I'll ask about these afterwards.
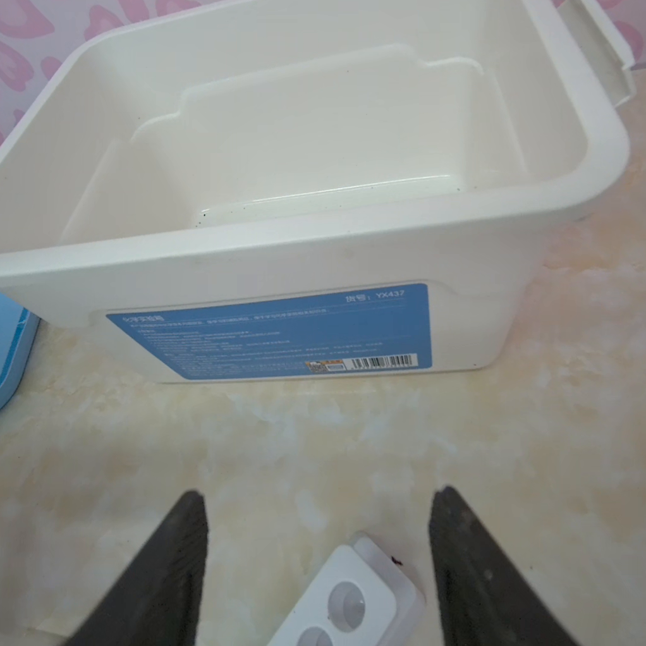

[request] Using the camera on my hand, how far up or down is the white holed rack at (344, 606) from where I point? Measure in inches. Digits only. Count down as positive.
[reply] 5.1
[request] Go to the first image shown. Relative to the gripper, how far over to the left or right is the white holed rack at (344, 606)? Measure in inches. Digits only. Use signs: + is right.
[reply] 0.6
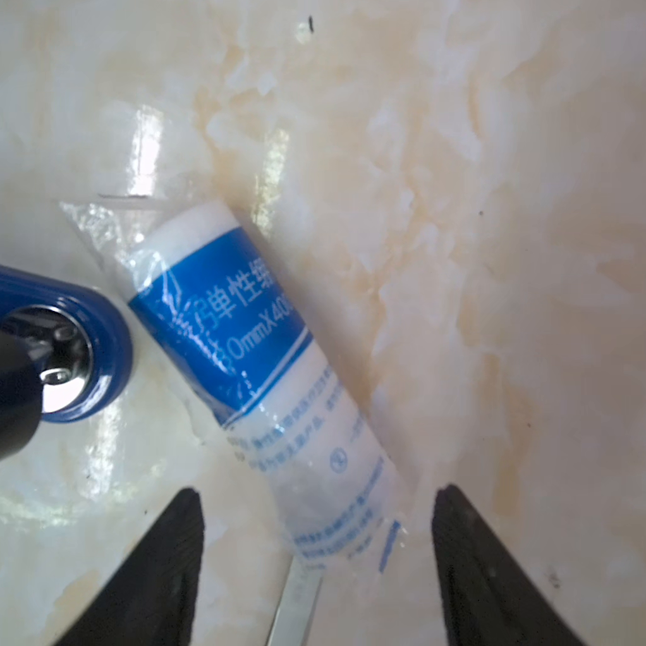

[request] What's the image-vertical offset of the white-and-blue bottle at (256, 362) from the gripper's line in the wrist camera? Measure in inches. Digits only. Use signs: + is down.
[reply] -1.1
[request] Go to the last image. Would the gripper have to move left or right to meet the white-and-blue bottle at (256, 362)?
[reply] left
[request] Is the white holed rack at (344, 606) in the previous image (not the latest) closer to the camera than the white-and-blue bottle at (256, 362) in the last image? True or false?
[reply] False.
